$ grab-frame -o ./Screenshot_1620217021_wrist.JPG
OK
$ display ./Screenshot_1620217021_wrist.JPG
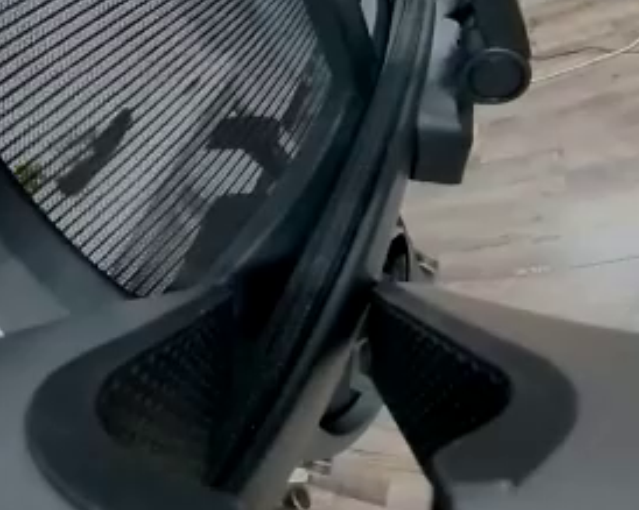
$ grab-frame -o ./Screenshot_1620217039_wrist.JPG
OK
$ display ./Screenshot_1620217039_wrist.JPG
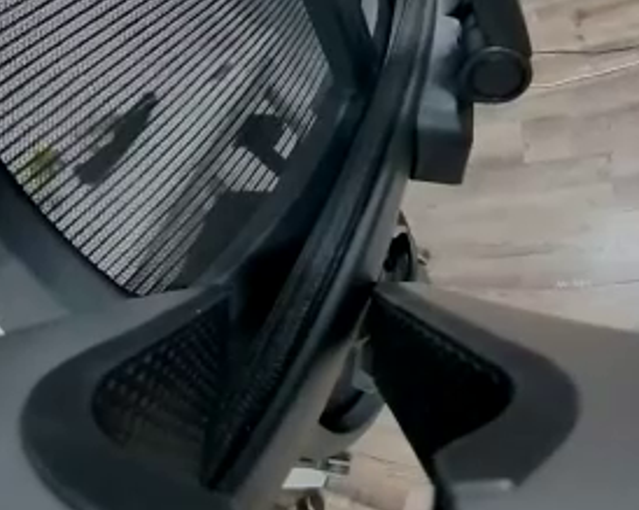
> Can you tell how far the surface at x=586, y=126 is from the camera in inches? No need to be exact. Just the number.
37
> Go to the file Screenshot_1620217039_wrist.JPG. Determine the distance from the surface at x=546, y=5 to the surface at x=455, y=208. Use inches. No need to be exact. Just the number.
44
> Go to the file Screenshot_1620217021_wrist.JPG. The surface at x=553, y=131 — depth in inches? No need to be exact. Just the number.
40
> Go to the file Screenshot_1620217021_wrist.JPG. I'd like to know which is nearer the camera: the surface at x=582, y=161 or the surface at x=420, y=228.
surface at x=582, y=161
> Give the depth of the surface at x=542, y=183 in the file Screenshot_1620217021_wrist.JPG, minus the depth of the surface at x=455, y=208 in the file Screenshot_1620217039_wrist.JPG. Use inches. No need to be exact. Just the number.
-7
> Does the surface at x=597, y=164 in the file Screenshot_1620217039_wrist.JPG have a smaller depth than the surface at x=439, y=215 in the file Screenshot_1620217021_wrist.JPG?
Yes
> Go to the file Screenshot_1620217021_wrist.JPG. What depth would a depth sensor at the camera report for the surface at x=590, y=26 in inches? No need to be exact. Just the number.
40
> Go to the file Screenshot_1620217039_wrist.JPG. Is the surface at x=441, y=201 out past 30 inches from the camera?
Yes
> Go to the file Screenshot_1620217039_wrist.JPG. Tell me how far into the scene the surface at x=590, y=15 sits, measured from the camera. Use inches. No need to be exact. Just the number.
40
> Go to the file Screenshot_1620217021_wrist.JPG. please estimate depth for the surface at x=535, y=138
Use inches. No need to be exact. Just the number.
41
